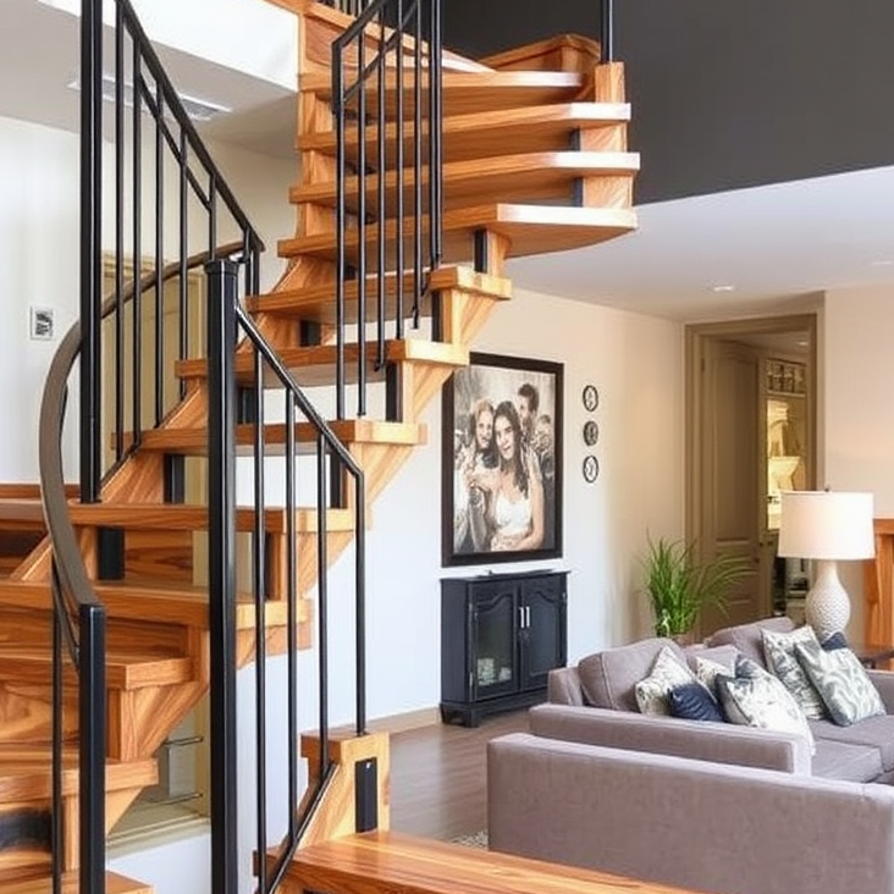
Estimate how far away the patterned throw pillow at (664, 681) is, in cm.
456.6
